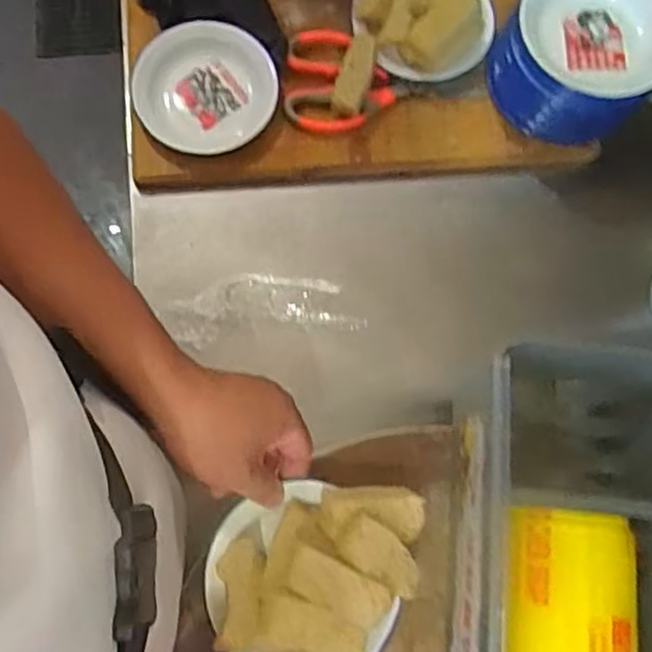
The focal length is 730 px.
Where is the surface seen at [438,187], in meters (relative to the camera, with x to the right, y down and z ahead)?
(0.109, -0.137, 0.726)

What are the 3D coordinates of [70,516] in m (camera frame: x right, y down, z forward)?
(-0.106, 0.078, 0.298)

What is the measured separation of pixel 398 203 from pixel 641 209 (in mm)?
232

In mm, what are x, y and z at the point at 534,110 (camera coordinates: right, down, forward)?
(187, -197, 675)

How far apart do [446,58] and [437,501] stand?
40.6 cm

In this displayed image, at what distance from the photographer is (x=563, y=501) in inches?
18.50

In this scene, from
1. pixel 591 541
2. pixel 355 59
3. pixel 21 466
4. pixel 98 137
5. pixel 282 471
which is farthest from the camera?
pixel 98 137

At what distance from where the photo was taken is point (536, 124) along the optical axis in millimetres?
689

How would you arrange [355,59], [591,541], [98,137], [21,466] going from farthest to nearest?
[98,137] → [355,59] → [591,541] → [21,466]

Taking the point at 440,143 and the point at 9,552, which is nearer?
the point at 9,552

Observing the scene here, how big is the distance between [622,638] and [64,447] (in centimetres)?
35.3

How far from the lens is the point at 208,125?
0.682 m

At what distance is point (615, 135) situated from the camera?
2.434ft

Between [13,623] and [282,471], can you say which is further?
[282,471]

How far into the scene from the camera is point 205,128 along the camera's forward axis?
684 millimetres

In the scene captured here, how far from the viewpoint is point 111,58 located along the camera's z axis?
1.525 meters

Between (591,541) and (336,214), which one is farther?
(336,214)

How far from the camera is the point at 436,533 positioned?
554 mm

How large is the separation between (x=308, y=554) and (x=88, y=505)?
202 mm

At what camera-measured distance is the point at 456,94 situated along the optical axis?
716mm

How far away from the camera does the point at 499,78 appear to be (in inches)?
27.05

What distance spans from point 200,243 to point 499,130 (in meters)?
0.304

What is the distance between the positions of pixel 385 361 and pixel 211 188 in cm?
23.4
